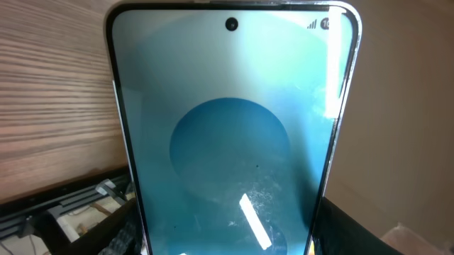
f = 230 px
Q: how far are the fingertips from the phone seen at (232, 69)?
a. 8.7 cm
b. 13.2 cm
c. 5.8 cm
c. 5.8 cm
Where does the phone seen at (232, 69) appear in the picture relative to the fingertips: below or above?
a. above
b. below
a. above
